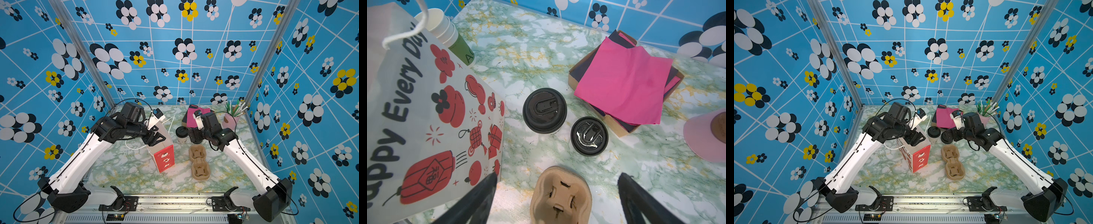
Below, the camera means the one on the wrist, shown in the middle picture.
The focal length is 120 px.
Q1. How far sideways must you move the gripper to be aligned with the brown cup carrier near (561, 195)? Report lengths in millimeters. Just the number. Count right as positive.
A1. 11

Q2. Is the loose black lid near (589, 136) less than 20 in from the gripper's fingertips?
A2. yes

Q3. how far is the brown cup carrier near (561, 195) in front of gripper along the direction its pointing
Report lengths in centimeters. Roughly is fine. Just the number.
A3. 10

